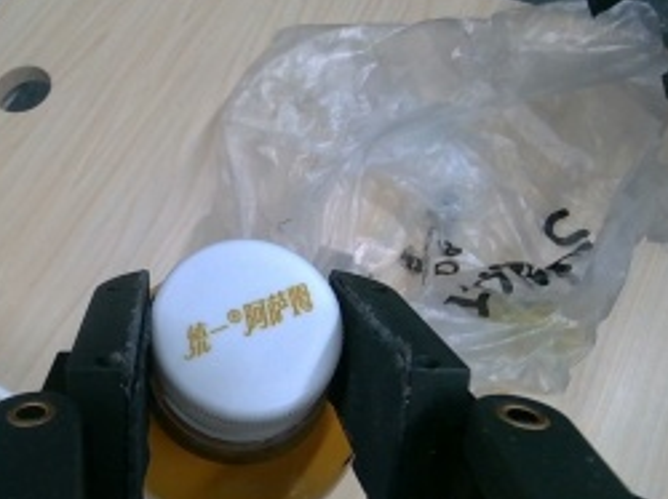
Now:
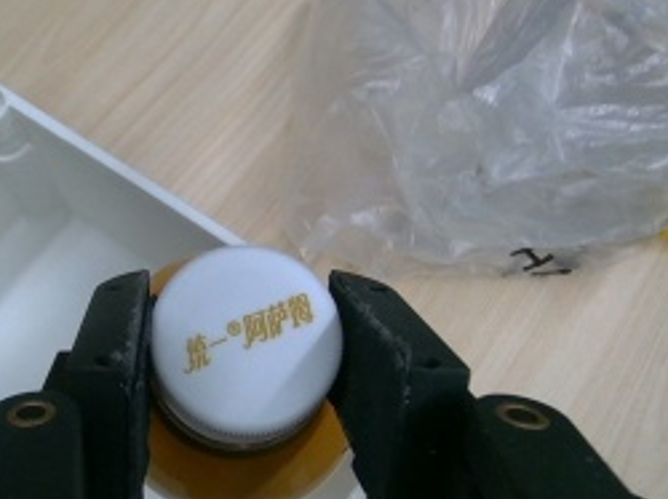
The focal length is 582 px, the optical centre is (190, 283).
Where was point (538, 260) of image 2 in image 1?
hidden
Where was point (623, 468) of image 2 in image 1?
out of view
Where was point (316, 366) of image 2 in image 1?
moved
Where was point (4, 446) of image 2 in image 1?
on the gripper
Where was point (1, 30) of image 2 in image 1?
out of view
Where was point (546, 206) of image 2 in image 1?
hidden
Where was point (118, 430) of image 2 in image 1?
on the gripper
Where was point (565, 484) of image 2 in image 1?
on the gripper
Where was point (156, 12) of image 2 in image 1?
[82, 245]
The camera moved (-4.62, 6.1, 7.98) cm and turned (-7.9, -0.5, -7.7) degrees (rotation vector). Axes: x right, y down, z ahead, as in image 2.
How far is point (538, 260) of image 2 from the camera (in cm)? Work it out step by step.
In image 1: hidden, so can't triangulate
Estimated depth: about 26.2 cm
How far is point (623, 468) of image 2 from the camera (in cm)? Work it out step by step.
In image 1: out of view, so can't triangulate
Estimated depth: about 24.8 cm
